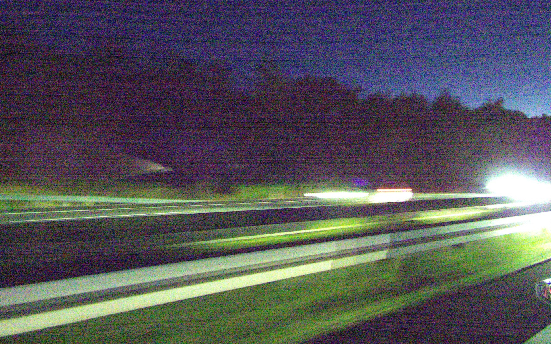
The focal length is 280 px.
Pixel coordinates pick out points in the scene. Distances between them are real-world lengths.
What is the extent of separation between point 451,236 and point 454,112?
51.9 m

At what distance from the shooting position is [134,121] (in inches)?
1184

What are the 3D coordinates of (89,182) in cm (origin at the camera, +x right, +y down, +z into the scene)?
(-1458, 62, 2184)

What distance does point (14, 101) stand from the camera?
784 inches

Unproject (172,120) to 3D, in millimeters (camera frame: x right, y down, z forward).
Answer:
(-9648, -4758, 26060)

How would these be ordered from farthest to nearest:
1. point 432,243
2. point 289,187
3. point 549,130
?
point 549,130 > point 289,187 > point 432,243

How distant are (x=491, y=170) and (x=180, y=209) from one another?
57.7 metres

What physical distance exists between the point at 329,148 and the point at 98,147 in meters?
23.8

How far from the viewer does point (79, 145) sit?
2513cm

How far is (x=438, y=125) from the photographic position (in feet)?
153

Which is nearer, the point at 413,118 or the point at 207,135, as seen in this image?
the point at 207,135

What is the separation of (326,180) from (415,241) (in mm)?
29098

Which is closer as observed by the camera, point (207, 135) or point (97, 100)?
point (97, 100)

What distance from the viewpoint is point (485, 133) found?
5686 cm

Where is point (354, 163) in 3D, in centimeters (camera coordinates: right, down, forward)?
(992, -128, 3643)

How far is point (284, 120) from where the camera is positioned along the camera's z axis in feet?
115

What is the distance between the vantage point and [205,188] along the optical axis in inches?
1005

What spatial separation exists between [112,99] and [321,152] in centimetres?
2149

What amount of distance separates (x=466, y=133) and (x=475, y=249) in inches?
1956

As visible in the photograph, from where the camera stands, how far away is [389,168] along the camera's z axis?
39.3m

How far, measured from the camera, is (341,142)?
34786 mm

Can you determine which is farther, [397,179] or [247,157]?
[397,179]

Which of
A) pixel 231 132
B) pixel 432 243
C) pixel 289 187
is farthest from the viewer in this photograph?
pixel 289 187
